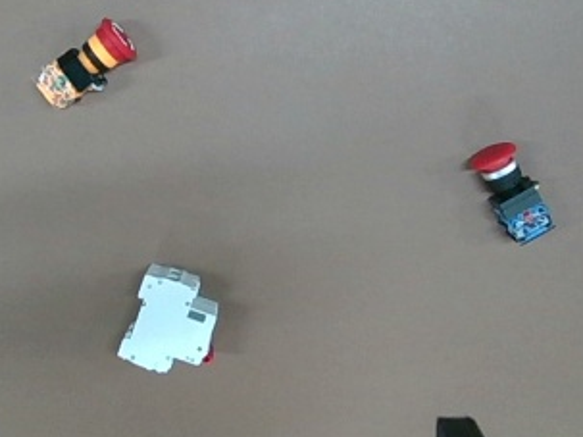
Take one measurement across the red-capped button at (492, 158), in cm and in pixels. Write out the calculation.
Real span ≈ 3.8 cm
Edges: (472, 168), (517, 146)
Span in pixels = √((517 − 472)² + (168 − 146)²) = 50 px
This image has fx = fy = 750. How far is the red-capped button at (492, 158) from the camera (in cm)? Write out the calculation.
Distance = focal length × real span / span in pixels = 750 × 3.8 / 50 = 57.0 cm
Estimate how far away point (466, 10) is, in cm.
60.0
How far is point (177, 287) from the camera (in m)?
0.595
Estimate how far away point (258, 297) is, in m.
0.632
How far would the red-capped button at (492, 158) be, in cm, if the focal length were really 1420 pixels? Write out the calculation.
Distance = focal length × real span / span in pixels = 1420 × 3.8 / 50 = 107.9 cm
